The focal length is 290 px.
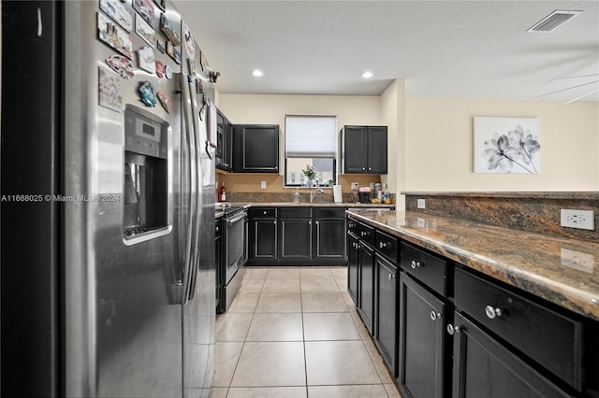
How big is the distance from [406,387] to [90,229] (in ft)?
4.87

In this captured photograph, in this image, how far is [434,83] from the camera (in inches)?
176

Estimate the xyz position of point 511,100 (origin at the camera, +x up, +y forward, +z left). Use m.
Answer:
(1.79, 5.17, -3.84)

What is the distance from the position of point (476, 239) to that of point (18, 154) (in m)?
1.43

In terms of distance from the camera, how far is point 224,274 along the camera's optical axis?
2.60 m

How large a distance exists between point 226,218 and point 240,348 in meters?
1.13

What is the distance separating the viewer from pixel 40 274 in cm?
65

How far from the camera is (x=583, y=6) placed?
8.60 feet

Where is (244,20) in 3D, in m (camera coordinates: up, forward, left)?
(1.77, 2.83, 0.54)

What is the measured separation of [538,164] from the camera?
16.9 ft

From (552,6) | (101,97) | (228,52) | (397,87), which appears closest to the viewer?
(101,97)

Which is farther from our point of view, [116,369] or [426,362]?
[426,362]

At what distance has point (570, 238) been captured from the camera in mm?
1167

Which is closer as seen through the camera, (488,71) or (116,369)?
(116,369)

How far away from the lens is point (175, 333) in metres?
1.09

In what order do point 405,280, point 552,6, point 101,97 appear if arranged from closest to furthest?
1. point 101,97
2. point 405,280
3. point 552,6

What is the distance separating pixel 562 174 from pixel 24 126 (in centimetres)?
710

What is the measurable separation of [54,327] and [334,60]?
3.77 m

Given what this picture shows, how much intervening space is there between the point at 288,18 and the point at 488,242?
272cm

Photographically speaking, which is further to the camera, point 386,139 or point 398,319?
point 386,139

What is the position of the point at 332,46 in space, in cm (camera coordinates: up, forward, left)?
(177, 330, -38)

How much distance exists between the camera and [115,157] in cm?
75

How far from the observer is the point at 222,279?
8.46 feet
